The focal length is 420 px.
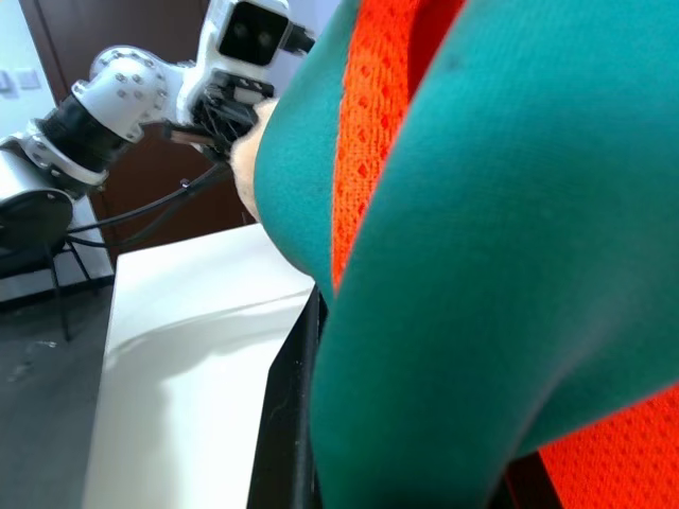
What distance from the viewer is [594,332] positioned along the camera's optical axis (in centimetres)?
5.5

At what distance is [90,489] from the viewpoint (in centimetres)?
25.9

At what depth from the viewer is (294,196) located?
73 mm

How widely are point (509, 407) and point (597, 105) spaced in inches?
1.52

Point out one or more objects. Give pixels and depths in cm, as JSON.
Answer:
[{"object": "backpack", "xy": [477, 276], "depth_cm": 4.9}]

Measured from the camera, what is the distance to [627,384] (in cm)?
6.1

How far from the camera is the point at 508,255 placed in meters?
0.049

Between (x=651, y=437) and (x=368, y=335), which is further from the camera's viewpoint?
(x=651, y=437)

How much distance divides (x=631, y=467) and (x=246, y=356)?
0.331m

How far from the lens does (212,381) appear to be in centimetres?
34.9

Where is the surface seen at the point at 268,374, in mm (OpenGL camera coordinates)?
(-11, -20, -68)

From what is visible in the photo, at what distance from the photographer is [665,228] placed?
0.175 ft

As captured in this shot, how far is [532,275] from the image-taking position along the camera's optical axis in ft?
0.162

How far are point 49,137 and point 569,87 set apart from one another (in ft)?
1.223

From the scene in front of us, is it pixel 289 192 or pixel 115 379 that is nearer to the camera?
pixel 289 192

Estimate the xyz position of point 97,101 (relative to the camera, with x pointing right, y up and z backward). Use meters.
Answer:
(-0.179, 0.116, -0.312)

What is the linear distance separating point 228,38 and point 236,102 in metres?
0.038

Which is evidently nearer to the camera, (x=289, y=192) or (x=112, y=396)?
(x=289, y=192)
